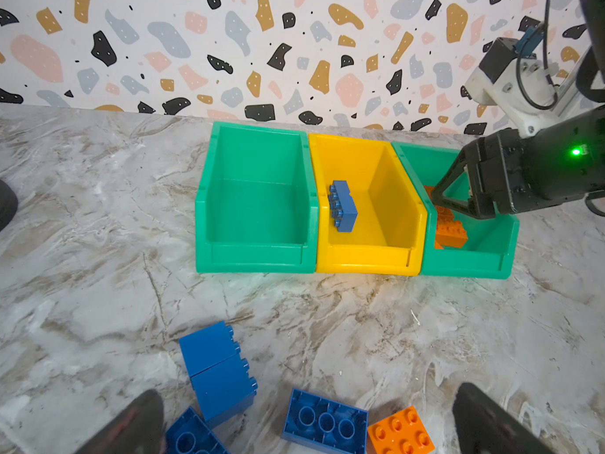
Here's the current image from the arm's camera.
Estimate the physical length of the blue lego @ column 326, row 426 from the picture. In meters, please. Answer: 0.063 meters.
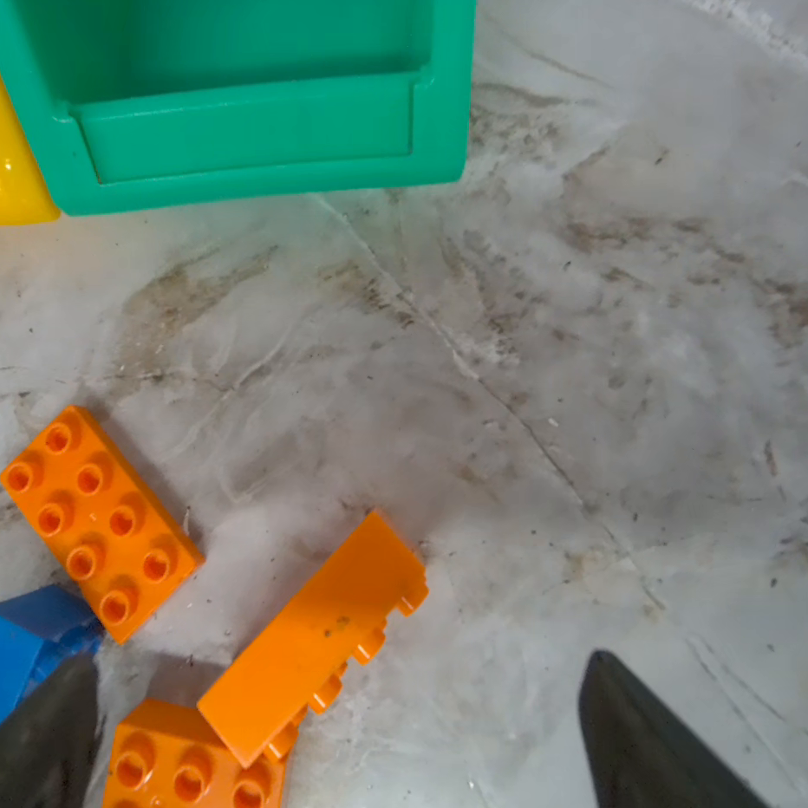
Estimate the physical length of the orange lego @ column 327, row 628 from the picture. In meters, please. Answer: 0.065 meters.
